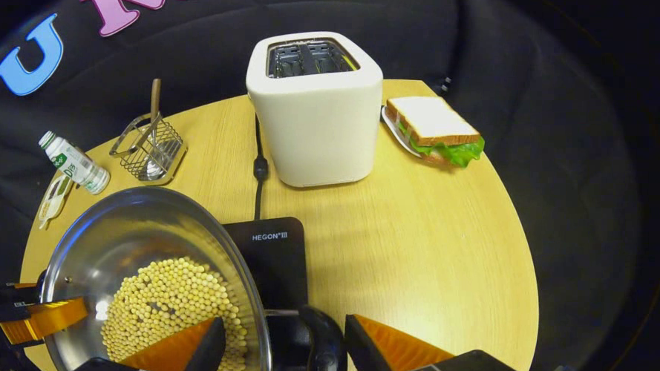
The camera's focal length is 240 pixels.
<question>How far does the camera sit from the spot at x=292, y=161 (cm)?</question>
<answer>24.8 centimeters</answer>
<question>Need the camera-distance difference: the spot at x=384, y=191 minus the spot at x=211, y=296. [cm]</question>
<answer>12.2 centimeters</answer>
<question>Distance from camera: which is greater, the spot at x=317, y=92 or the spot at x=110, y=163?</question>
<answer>the spot at x=110, y=163</answer>
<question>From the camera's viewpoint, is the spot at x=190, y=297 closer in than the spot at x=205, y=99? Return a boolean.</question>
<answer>true</answer>
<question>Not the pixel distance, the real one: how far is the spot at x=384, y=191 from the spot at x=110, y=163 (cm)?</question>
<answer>59.6 centimeters</answer>
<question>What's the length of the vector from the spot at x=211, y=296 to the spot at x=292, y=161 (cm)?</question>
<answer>17.1 centimeters</answer>
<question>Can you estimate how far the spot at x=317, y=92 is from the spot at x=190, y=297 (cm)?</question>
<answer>22.9 centimeters</answer>
